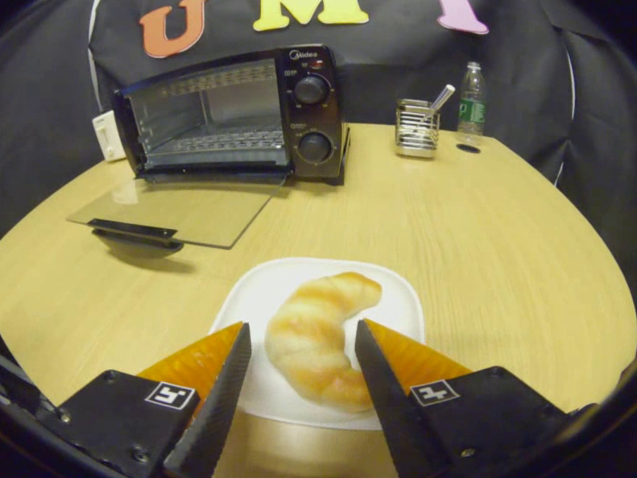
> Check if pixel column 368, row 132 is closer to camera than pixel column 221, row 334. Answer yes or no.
no
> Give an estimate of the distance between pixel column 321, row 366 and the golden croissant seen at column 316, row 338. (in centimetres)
1.8
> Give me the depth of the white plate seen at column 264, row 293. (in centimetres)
19.1
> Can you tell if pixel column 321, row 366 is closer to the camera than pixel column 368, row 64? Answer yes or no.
yes
